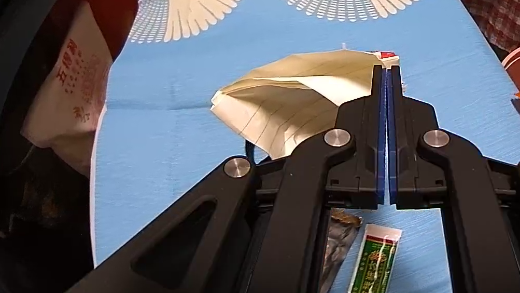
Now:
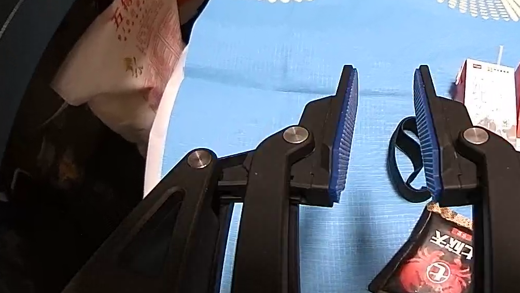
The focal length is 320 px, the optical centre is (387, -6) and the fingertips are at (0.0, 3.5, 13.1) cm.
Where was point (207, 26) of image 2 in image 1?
[121, 69]
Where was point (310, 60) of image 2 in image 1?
[192, 81]
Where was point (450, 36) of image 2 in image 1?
[316, 42]
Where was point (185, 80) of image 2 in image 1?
[107, 112]
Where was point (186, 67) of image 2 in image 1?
[107, 102]
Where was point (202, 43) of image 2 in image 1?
[118, 82]
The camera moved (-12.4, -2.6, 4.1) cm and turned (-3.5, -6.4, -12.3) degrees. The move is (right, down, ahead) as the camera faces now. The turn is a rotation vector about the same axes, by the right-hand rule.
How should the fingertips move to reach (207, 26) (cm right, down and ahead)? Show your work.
In image 1: (121, 69)
Lens distortion: too large to triangulate
Depth by eye: about 27.4 cm
Right of the camera: about -17.4 cm
Down from the camera: about 3.0 cm
From the fingertips = (right, down, depth) - fingertips = (-17.4, 3.0, 27.4) - (0.0, 3.5, 13.1) = (-17.4, -0.5, 14.3) cm
If I closed now, would that point be between the fingertips? no
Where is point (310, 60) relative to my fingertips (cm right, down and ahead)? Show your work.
In image 1: (192, 81)
Lens distortion: too large to triangulate
Depth by eye: about 28.3 cm
Right of the camera: about -7.1 cm
Down from the camera: about 6.0 cm
From the fingertips = (right, down, depth) - fingertips = (-7.1, 6.0, 28.3) - (0.0, 3.5, 13.1) = (-7.1, 2.5, 15.2) cm
If I closed now, would that point be between the fingertips? no
